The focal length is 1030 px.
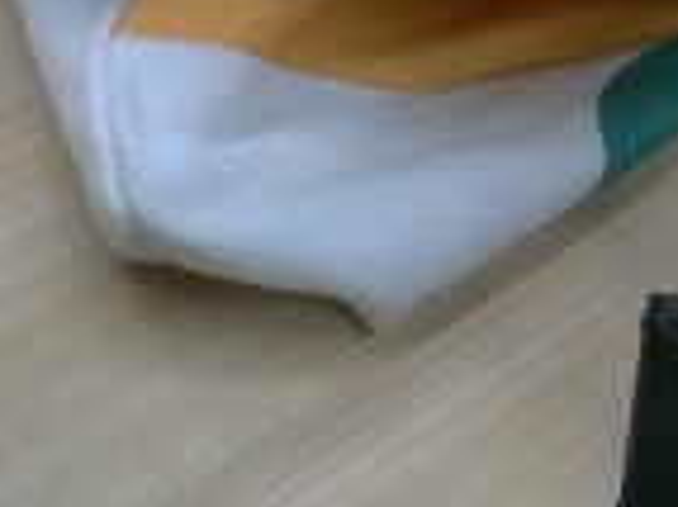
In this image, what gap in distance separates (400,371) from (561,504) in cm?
3.2

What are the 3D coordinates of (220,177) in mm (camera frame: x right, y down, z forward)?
(-20, -12, 168)

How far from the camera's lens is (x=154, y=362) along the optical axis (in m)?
0.162

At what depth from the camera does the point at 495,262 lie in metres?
0.186

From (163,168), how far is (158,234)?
0.47 inches

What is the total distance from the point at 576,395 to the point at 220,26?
0.085 meters

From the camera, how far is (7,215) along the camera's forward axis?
0.175m

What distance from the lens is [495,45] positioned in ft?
0.642

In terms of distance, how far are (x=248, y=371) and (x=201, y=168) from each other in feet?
0.112

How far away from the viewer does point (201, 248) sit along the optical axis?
0.525 ft

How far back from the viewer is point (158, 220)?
15.9 centimetres

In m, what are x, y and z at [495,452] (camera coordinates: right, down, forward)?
(0.024, 0.031, 0.163)

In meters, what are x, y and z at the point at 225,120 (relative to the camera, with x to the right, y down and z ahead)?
(-0.020, -0.022, 0.172)

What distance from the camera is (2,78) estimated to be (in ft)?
0.639

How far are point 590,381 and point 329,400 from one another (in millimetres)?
44

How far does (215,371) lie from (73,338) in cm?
2.4

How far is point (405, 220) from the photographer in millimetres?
172

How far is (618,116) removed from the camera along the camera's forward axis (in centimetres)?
19.9
